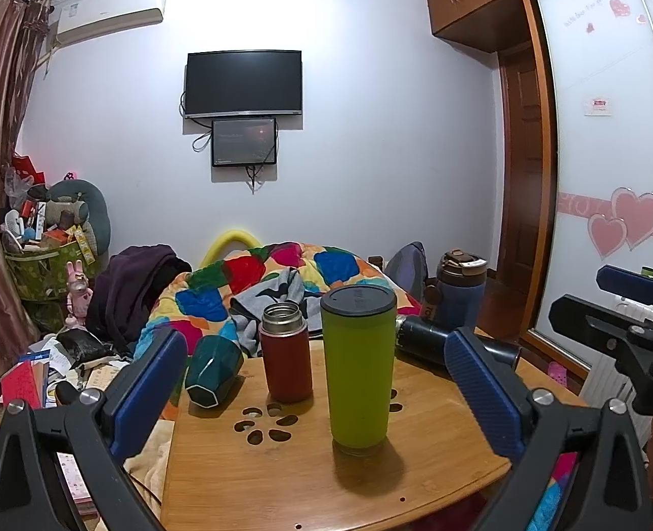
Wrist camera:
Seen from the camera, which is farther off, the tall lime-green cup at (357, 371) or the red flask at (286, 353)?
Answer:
the red flask
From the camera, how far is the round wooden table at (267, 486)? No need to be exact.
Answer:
25 centimeters
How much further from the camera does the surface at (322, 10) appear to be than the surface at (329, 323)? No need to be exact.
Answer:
138 centimeters
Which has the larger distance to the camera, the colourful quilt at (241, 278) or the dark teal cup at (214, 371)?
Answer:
the colourful quilt
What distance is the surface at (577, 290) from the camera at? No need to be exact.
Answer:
118 centimeters
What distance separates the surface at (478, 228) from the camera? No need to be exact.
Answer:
245 centimeters
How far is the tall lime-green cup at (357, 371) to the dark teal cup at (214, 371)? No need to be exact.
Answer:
21 centimeters
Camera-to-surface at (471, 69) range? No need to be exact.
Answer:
203 centimeters
